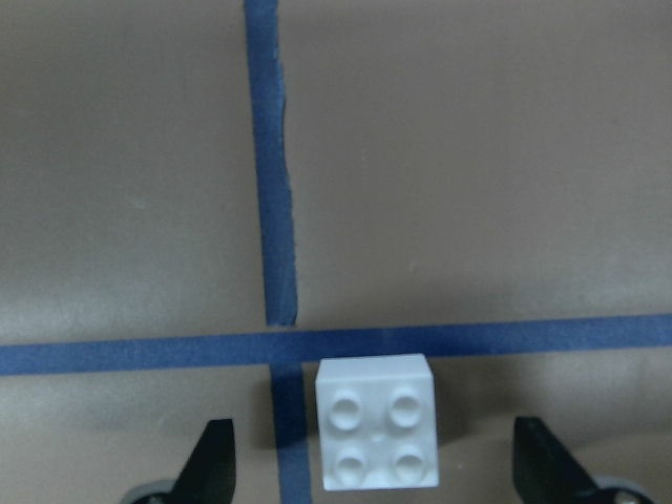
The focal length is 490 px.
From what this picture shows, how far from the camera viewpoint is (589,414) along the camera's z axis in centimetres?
15.3

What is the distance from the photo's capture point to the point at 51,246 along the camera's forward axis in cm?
15.8

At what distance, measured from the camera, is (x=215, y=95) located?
15.1 cm

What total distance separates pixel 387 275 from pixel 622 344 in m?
0.07

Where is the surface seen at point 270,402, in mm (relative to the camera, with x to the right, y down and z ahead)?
(-22, 49, 159)

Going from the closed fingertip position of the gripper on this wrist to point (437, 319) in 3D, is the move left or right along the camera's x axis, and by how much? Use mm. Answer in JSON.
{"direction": "right", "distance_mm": 19}

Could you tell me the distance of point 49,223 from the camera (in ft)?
0.52

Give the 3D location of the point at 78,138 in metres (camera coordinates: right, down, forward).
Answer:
(-0.083, -0.037, 0.155)

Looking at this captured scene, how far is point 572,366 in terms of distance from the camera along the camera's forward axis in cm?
15.2

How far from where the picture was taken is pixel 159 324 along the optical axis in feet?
0.52

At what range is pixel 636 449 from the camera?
6.03 inches

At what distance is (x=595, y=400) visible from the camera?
0.501 feet

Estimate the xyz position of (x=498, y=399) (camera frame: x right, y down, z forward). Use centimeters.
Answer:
(5.1, 4.6, 15.5)

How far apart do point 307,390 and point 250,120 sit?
8.8cm

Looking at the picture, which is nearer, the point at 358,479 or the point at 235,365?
the point at 358,479

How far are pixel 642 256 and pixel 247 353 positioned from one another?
0.13m

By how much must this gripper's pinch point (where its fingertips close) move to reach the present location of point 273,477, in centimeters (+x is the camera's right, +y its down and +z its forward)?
(-3.4, 1.7, 0.2)

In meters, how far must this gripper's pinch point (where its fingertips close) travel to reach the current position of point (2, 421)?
0.13

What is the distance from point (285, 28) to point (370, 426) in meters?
0.12

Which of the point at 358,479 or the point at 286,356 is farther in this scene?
the point at 286,356

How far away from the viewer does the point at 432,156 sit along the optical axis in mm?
149

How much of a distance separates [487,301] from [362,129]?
0.07 meters

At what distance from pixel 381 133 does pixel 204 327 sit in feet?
0.27

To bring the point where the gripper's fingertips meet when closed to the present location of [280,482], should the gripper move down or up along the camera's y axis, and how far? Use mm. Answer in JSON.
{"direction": "down", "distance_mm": 19}
